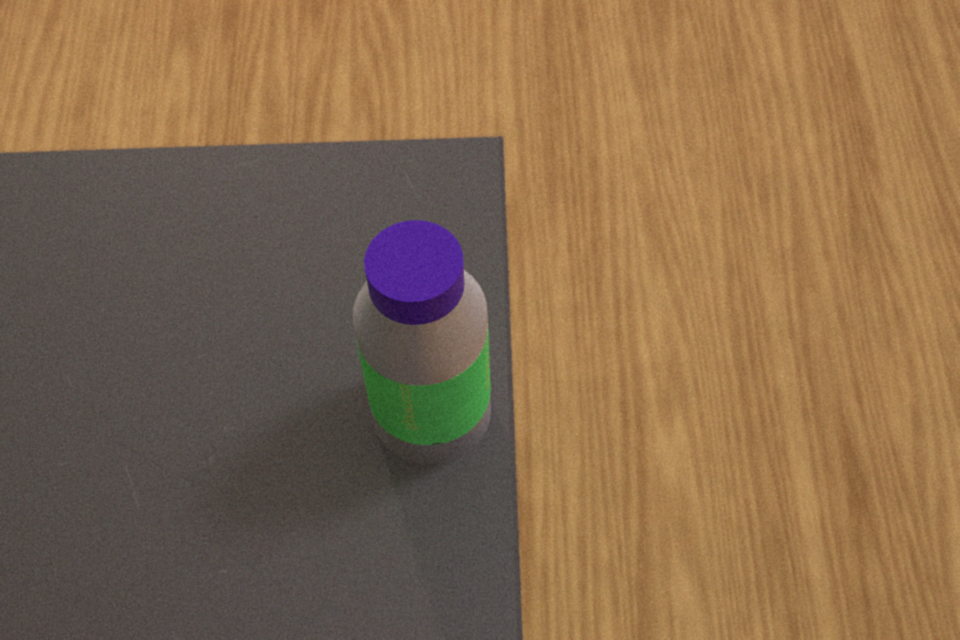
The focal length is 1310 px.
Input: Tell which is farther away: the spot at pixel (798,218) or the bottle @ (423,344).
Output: The spot at pixel (798,218)
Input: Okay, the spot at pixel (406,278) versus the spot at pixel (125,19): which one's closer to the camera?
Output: The spot at pixel (406,278)
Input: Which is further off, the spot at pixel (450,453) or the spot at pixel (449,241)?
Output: The spot at pixel (450,453)
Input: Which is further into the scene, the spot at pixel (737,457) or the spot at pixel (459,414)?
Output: The spot at pixel (737,457)
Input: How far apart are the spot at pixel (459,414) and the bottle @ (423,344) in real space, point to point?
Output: 1.8 inches
